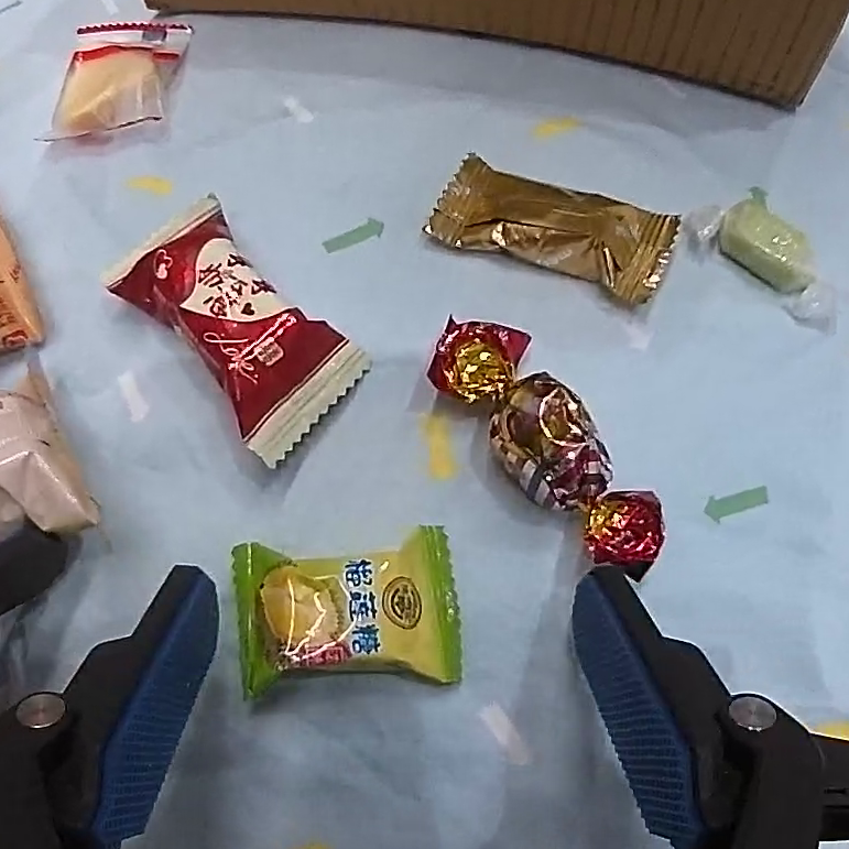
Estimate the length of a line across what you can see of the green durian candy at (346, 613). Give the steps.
Real span: about 4.3 cm
Edge pixels: (236, 624), (458, 603)
Apparent span = sqrt((458 - 236)^2 + (624 - 603)^2) = 223 px
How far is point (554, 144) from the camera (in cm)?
17.7
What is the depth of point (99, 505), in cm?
14.1
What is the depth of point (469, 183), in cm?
16.7
